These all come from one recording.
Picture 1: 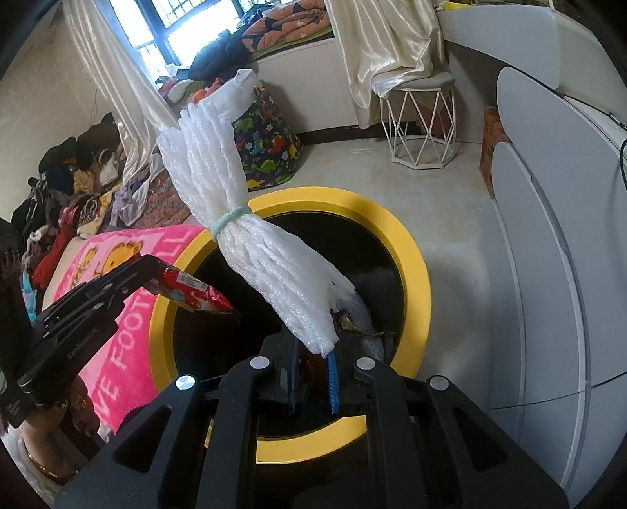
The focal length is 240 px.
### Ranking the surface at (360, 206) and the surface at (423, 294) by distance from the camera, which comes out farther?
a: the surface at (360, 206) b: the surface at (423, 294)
a

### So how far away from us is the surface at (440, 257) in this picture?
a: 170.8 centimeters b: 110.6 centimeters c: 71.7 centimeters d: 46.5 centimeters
c

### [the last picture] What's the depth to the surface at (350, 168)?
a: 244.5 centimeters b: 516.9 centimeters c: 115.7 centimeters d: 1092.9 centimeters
c

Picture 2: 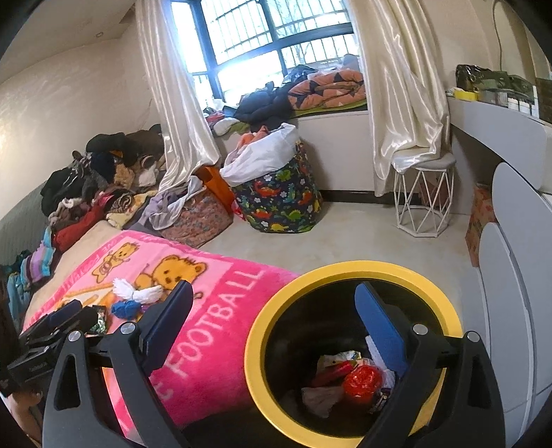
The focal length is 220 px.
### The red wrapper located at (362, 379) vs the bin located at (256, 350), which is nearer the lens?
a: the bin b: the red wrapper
a

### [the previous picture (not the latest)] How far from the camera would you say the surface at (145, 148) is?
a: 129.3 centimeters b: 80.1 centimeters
a

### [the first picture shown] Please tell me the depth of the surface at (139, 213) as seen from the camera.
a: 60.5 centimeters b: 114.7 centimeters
b

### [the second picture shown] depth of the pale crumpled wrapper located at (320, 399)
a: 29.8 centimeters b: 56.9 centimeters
a

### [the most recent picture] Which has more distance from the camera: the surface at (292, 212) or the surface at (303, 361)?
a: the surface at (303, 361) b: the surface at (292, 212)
b

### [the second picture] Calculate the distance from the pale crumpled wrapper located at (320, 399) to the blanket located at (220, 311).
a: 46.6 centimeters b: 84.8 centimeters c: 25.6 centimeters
c

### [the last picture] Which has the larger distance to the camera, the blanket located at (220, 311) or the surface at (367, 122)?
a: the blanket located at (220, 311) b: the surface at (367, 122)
b

